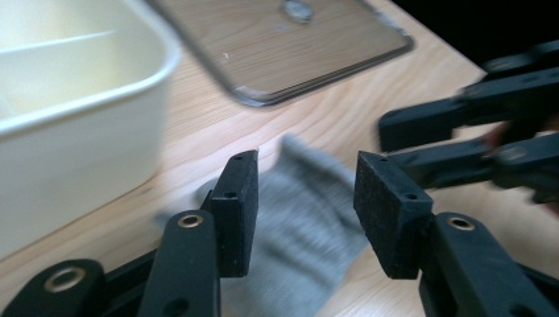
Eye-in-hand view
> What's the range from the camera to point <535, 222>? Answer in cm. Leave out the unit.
24.9
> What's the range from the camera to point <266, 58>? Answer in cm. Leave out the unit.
25.7
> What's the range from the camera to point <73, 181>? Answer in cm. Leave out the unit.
10.8
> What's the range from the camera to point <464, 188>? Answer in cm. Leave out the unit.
24.4
